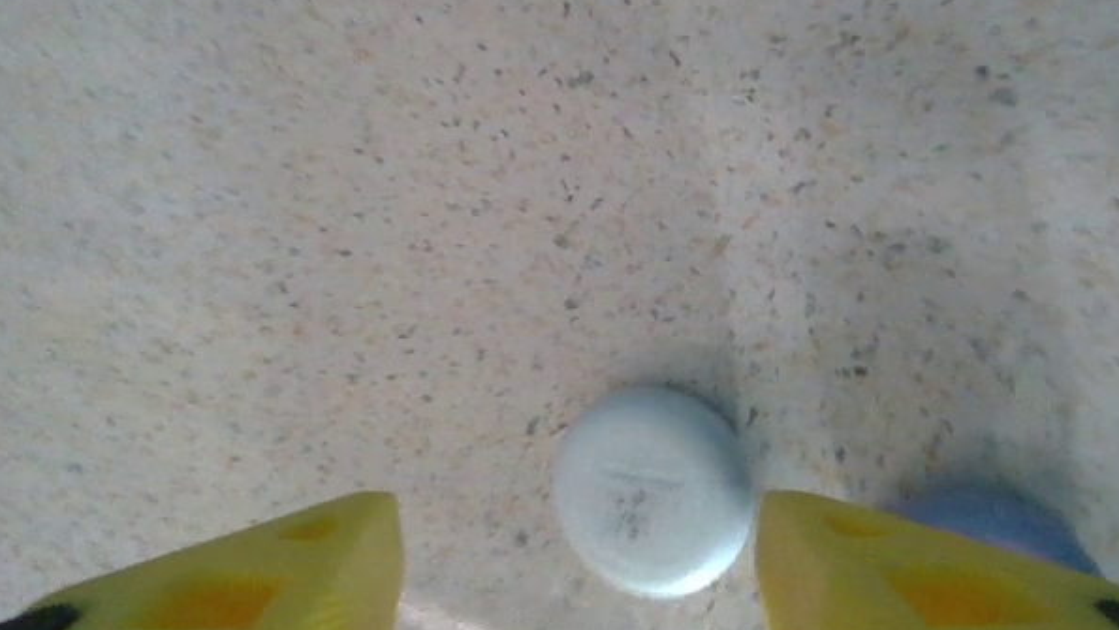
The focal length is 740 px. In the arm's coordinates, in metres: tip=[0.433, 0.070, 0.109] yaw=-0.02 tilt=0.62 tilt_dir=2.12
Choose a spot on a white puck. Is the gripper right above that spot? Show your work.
White puck: pixel (653, 489)
Spot straight below the gripper: (709, 418)
Error right in the picture ≈ -0.013 m
Error up in the picture ≈ -0.016 m
Picture right, in the arm's axes = (cos(yaw), sin(yaw)) = (cos(-0.02), sin(-0.02)) = (1.000, -0.020)
Picture up, in the arm's axes = (-sin(yaw), cos(yaw)) = (0.020, 1.000)
Move = error right * picture right + error up * picture up = -0.013 * (1.000, -0.020) + (-0.016) * (0.020, 1.000) = (-0.013, -0.016) m
Target = tip + move = (0.433, 0.070) + (-0.013, -0.016) = (0.420, 0.054) m
Length of the move = sqrt((-0.013)^2 + (-0.016)^2) = 0.021 m
Lined up (within 0.02 m)? 0.021 >= 0.02, so no
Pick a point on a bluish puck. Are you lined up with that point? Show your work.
Bluish puck: pixel (997, 519)
Spot straight below the gripper: (709, 418)
Error right in the picture ≈ 0.057 m
Error up in the picture ≈ -0.018 m
Picture right, in the arm's axes = (cos(yaw), sin(yaw)) = (cos(-0.02), sin(-0.02)) = (1.000, -0.020)
Picture up, in the arm's axes = (-sin(yaw), cos(yaw)) = (0.020, 1.000)
Move = error right * picture right + error up * picture up = 0.057 * (1.000, -0.020) + (-0.018) * (0.020, 1.000) = (0.057, -0.019) m
Target = tip + move = (0.433, 0.070) + (0.057, -0.019) = (0.490, 0.051) m
Length of the move = sqrt(0.057^2 + (-0.019)^2) = 0.060 m
Lined up (within 0.02 m)? 0.060 >= 0.02, so no
